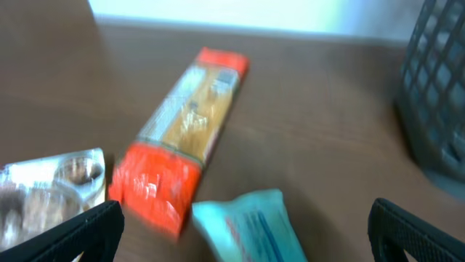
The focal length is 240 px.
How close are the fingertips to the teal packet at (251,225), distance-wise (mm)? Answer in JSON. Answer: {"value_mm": 96}
